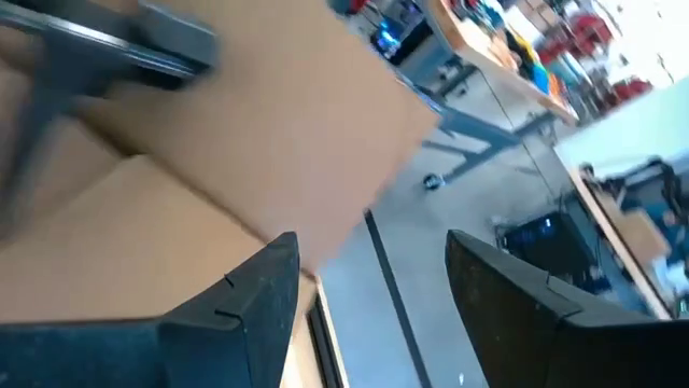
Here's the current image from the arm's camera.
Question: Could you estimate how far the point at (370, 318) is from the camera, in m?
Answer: 1.636 m

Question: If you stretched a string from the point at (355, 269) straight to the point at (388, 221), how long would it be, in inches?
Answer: 18.2 in

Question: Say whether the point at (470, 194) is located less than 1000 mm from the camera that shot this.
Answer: no

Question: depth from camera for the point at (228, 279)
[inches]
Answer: 2.8 in

